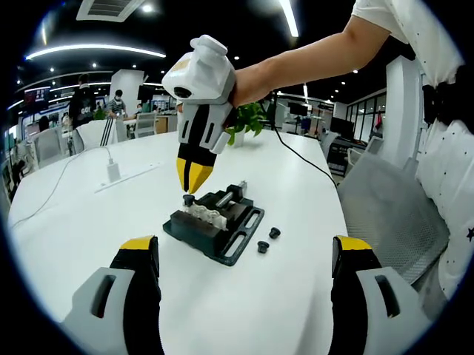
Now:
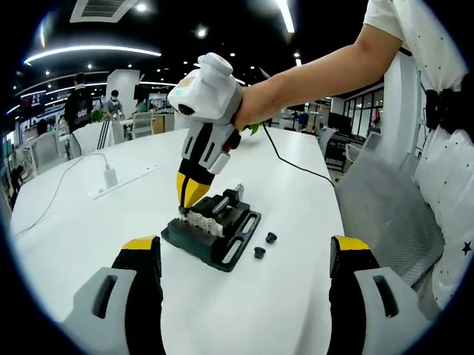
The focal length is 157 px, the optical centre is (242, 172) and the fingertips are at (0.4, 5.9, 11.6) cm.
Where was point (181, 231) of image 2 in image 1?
[183, 223]
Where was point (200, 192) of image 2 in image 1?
[204, 175]
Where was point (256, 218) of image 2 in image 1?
[259, 214]
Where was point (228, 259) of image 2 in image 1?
[231, 253]
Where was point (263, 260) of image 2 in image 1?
[266, 255]
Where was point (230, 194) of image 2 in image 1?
[234, 190]
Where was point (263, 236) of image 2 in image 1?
[266, 231]
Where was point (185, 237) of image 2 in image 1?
[188, 228]
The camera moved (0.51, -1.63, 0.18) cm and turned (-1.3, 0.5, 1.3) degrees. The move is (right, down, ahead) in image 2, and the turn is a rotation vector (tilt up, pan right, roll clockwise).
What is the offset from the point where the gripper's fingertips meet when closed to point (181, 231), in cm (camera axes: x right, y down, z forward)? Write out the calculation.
Same point in image 1: (183, 223)
Lens distortion: too large to triangulate
Depth ≈ 20.2 cm
Right of the camera ≈ -8.9 cm
Down from the camera ≈ 8.6 cm
Offset = (right, down, depth) - fingertips = (-8.9, 8.6, 20.2) - (0.4, 5.9, 11.6) = (-9.3, 2.7, 8.6) cm
Between the fingers? no
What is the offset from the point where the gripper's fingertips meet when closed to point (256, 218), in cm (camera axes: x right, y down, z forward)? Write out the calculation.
Same point in image 1: (259, 214)
Lens distortion: small
Corrected for the turn = (259, 214) rotated by (1.3, -0.5, -1.3) degrees = (258, 210)
Disparity in y = 210 - 218 = -8 px, too small to triangulate
Depth ≈ 30.4 cm
Right of the camera ≈ 2.8 cm
Down from the camera ≈ 9.3 cm
Offset = (right, down, depth) - fingertips = (2.8, 9.3, 30.4) - (0.4, 5.9, 11.6) = (2.4, 3.4, 18.8) cm
Between the fingers? no
